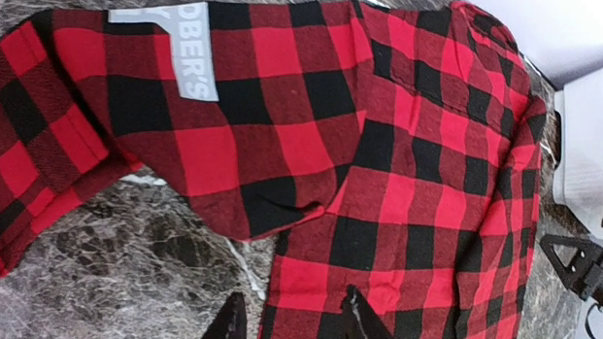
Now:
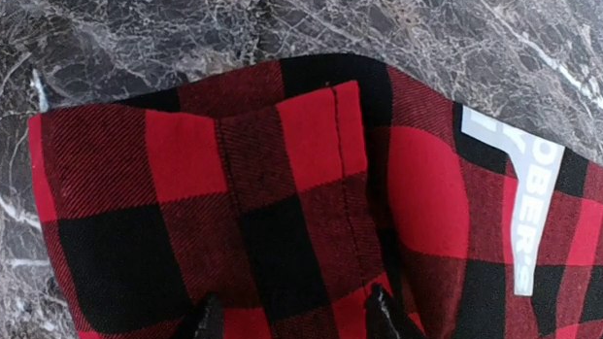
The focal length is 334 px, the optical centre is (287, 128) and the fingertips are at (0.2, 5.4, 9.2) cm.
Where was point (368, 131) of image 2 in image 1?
[45, 40]
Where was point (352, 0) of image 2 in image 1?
out of view
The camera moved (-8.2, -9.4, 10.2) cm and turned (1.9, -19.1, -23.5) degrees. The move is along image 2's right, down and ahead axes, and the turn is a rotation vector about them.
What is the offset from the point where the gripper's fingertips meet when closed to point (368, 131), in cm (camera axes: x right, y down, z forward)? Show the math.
In image 1: (45, 40)
Lens distortion: too large to triangulate
Depth by eye ≈ 10.1 cm
Right of the camera = (x − centre x) × depth / focal length = (368 − 287) × 10.1 / 334 = 2.4 cm
Down from the camera = (y − centre y) × depth / focal length = (131 − 128) × 10.1 / 334 = 0.1 cm
Offset = (right, down, depth) − fingertips = (2.4, 0.1, 10.1) − (0.2, 5.4, 9.2) = (2.2, -5.3, 0.9) cm
Between the fingers? no
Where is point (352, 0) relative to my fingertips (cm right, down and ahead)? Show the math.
In image 1: out of view, so can't triangulate
Depth by eye ≈ 12.2 cm
Right of the camera ≈ 2.5 cm
Down from the camera ≈ -5.0 cm
Offset = (right, down, depth) − fingertips = (2.5, -5.0, 12.2) − (0.2, 5.4, 9.2) = (2.3, -10.4, 3.0) cm
Between the fingers? no
